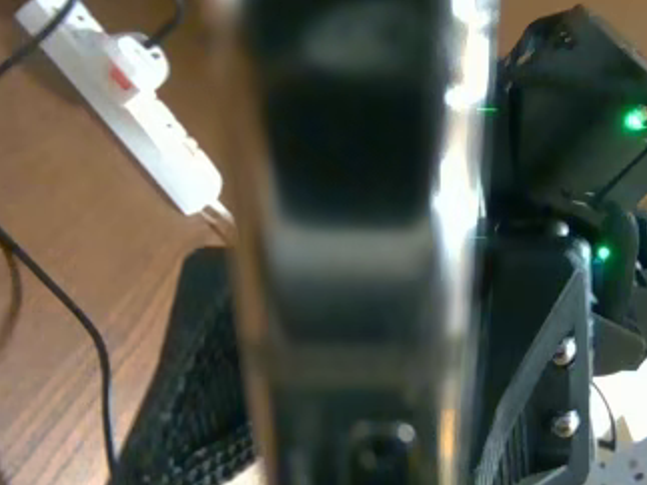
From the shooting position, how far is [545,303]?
14.9cm

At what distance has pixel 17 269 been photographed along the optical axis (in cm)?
40.0

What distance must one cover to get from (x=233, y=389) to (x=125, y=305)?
29.9cm

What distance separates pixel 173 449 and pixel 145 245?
37.1cm

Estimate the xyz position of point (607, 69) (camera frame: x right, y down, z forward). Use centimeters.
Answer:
(9.8, -6.0, 21.2)

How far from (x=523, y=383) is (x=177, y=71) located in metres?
0.622

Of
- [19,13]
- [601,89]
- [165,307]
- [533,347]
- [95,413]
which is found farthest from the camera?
[19,13]

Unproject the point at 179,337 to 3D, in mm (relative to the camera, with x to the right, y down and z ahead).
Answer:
(-36, 24, 172)

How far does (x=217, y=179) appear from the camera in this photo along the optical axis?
0.601 meters

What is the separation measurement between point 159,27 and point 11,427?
1.632 feet

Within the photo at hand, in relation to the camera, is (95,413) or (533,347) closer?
(533,347)

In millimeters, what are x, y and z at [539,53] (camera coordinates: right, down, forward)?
(81, -71, 234)

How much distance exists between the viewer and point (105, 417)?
396 millimetres

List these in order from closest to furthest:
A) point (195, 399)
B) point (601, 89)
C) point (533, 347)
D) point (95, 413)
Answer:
point (533, 347) → point (195, 399) → point (601, 89) → point (95, 413)

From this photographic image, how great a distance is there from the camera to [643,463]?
455 mm

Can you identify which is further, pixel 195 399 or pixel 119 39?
pixel 119 39

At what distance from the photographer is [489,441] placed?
0.136m

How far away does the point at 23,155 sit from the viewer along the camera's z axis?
0.452 metres

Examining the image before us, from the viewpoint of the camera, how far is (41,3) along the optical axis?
0.515 meters

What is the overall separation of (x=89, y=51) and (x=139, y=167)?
0.318 ft

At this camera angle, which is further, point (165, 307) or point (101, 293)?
point (165, 307)

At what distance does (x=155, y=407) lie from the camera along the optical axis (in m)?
0.156

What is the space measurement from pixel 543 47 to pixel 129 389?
32.0cm
